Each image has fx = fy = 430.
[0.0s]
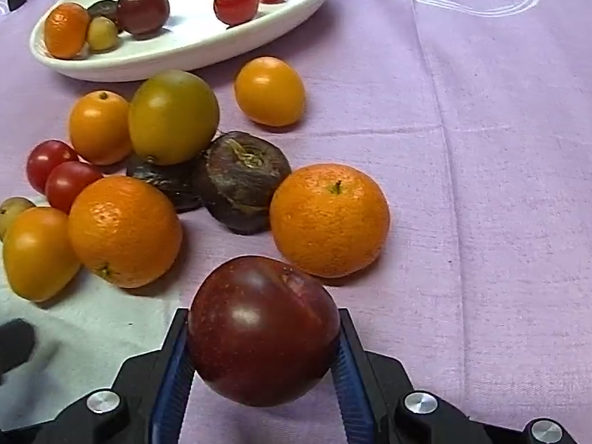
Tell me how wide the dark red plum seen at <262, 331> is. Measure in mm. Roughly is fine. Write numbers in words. Thirty-seven millimetres.
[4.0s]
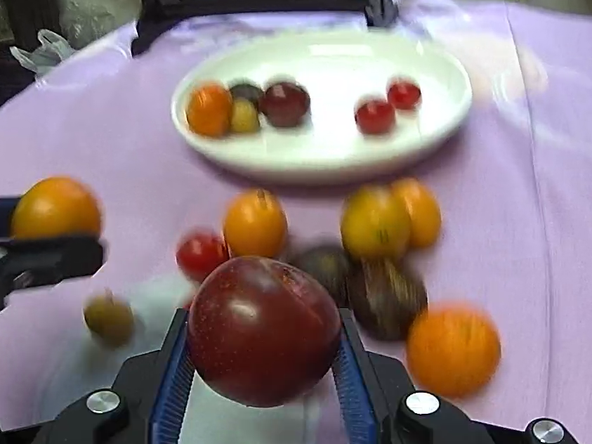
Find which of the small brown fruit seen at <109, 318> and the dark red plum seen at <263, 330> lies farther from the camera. The small brown fruit.
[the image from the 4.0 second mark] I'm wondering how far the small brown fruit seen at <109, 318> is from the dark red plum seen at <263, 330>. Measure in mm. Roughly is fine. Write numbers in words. One hundred fifty-three millimetres.
